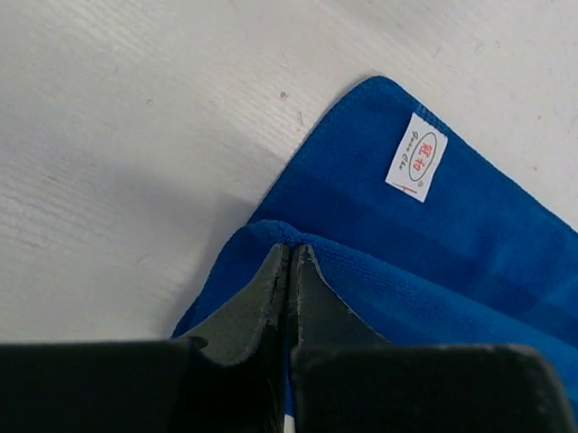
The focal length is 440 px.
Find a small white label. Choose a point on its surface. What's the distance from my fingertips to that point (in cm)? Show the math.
Where the fingertips would meet: pixel (294, 251), depth ≈ 14.8 cm
Small white label: pixel (421, 147), depth ≈ 21.5 cm
Ahead = object depth − fingertip depth = 21.5 − 14.8 = 6.7 cm
Right of the fingertips ≈ 5.9 cm
Down from the fingertips ≈ -4.0 cm
Straight-line distance = √(ahead² + right² + down²) = √(6.7² + 5.9² + (-4.0)²) = 9.8 cm
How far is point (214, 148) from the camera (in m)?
0.186
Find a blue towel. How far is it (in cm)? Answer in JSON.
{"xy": [466, 262], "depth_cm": 23.3}
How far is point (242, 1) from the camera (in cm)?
18.1
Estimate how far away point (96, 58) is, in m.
0.168
